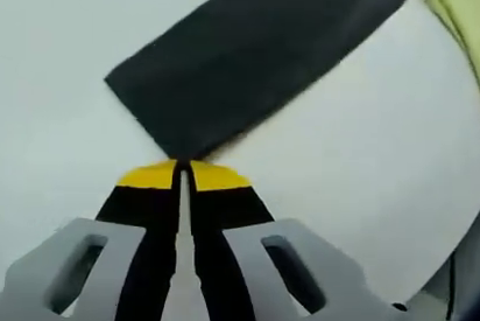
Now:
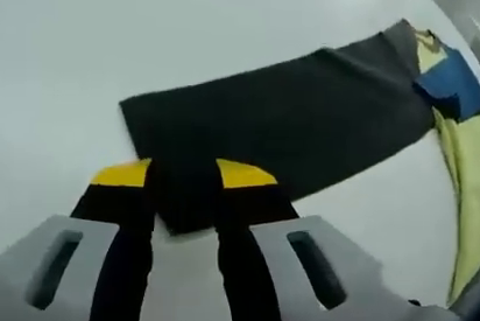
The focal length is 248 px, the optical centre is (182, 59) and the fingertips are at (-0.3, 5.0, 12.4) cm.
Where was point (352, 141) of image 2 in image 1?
[329, 29]
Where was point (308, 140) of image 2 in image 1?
[282, 44]
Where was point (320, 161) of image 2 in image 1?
[302, 58]
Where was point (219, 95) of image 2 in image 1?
[185, 34]
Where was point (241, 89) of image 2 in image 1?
[203, 21]
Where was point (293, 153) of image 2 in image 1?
[271, 61]
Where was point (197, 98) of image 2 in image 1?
[167, 46]
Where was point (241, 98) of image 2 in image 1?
[206, 30]
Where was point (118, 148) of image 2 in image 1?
[120, 124]
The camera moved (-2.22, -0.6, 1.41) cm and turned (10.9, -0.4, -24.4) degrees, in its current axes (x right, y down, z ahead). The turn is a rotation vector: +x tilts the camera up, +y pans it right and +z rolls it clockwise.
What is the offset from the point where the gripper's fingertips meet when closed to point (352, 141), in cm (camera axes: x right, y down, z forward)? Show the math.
In image 1: (329, 29)
Lens distortion: too large to triangulate
Depth ≈ 14.9 cm
Right of the camera ≈ 13.0 cm
Down from the camera ≈ 6.3 cm
Offset = (right, down, depth) − fingertips = (13.0, 6.3, 14.9) − (-0.3, 5.0, 12.4) = (13.3, 1.3, 2.5) cm
Is that point where the fingertips would close? no
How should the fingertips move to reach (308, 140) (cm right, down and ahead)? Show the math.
In image 1: (282, 44)
Lens distortion: too large to triangulate
Depth ≈ 14.8 cm
Right of the camera ≈ 8.6 cm
Down from the camera ≈ 5.6 cm
Offset = (right, down, depth) − fingertips = (8.6, 5.6, 14.8) − (-0.3, 5.0, 12.4) = (8.9, 0.6, 2.4) cm
Is that point where the fingertips would close? no
